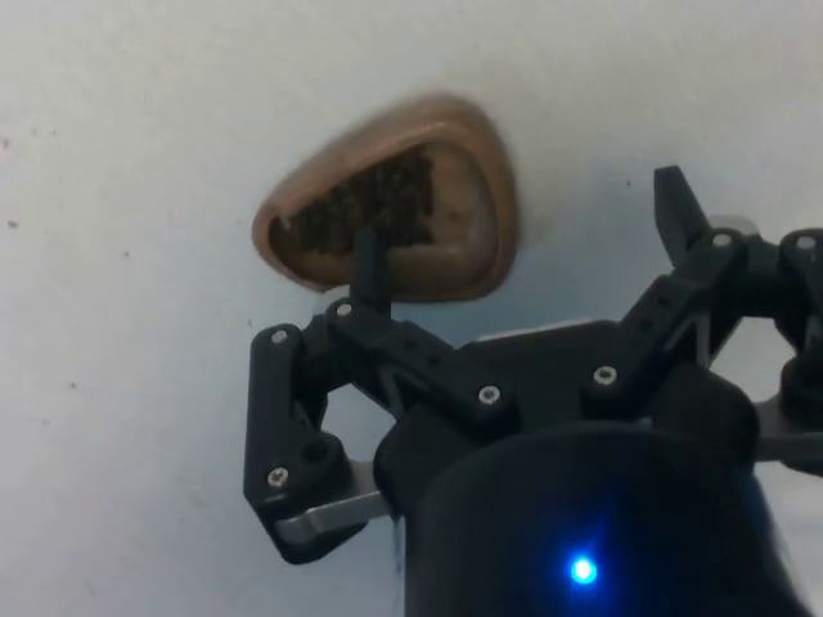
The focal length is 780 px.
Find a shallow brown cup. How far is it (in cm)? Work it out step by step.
Position in the image: (471, 212)
Edges: (265, 198), (517, 198)
Size in the image = 517 - 265 = 252 px
Actual size ~ 9.2 cm
Depth = focal length * actual size / size in the image = 780 * 9.2 / 252 = 28.5 cm
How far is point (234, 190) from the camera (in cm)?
29.4
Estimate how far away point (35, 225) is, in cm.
30.1
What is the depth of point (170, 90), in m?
0.271
